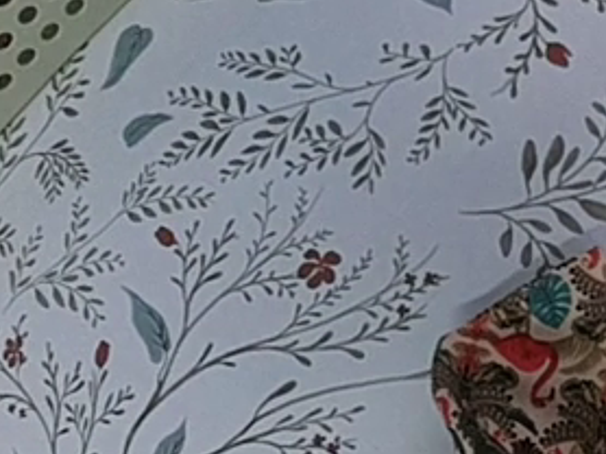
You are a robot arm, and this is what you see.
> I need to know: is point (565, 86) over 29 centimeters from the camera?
No.
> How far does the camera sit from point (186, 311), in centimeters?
26.3 centimeters.
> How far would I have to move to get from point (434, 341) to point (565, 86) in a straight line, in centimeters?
9.4 centimeters.
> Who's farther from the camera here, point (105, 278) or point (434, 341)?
Point (105, 278).
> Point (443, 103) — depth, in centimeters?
24.6 centimeters.
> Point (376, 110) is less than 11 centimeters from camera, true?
No.
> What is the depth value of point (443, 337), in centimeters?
22.5 centimeters.
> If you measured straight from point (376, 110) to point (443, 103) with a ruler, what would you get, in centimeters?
2.4 centimeters.
